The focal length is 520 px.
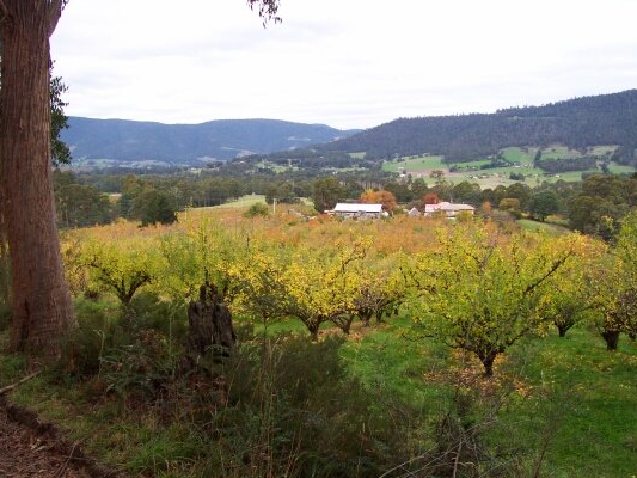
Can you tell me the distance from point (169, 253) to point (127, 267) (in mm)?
1623

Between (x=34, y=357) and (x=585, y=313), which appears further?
(x=585, y=313)

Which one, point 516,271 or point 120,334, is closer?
point 120,334

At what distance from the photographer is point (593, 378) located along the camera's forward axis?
9.47 meters

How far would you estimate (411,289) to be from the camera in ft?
34.1

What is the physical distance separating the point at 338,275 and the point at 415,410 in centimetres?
827

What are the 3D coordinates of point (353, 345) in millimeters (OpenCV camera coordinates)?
(743, 2289, 11088)

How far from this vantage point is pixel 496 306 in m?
8.23

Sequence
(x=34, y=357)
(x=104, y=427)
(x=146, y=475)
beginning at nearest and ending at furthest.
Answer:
1. (x=146, y=475)
2. (x=104, y=427)
3. (x=34, y=357)

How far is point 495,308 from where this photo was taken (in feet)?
26.7

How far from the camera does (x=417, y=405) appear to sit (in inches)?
177

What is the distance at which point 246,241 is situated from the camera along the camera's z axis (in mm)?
15604

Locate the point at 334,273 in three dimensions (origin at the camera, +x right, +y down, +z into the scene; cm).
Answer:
(36, 79, 1208)

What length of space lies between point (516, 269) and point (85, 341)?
7221 millimetres

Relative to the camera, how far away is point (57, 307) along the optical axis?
5966 millimetres

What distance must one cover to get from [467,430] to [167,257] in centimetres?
1272

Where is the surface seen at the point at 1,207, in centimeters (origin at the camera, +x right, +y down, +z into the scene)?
(-632, -63, 1040)

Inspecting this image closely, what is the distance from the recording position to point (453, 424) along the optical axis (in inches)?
129

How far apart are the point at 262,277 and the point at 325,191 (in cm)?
4470

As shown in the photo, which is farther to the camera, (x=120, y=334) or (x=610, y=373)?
(x=610, y=373)

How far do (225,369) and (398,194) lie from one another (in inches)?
2706

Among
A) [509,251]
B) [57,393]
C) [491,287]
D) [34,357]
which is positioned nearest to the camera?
[57,393]

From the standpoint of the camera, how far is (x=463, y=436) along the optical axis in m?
3.01
